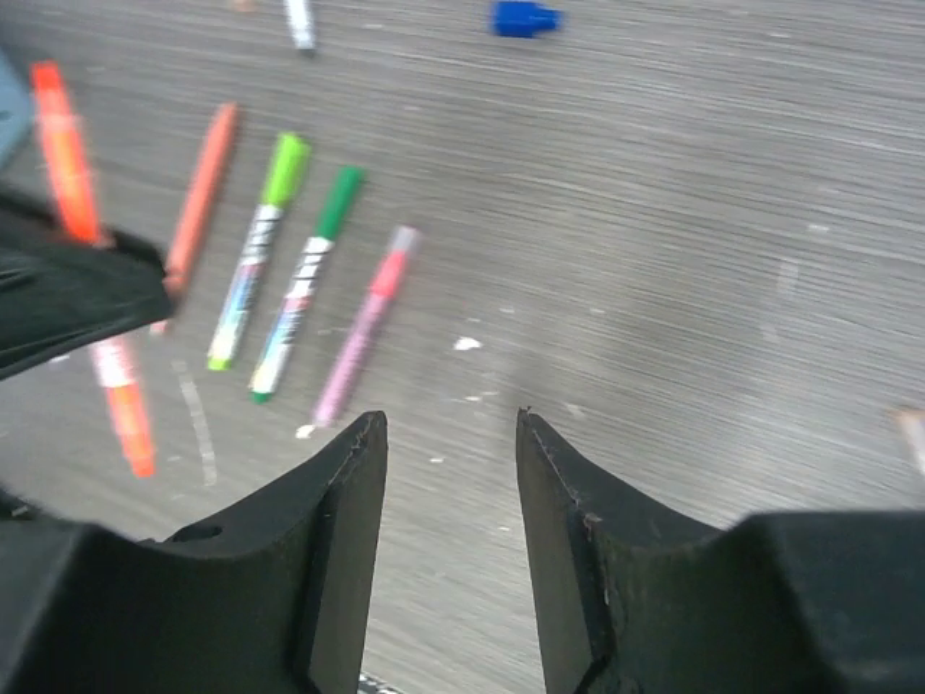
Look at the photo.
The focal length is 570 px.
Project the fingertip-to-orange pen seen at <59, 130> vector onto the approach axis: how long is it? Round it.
2 inches
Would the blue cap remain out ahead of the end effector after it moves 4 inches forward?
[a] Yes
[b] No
a
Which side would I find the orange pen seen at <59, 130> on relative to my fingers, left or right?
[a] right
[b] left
b
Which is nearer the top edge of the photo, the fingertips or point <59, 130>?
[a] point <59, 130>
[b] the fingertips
a
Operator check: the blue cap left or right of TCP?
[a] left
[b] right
b
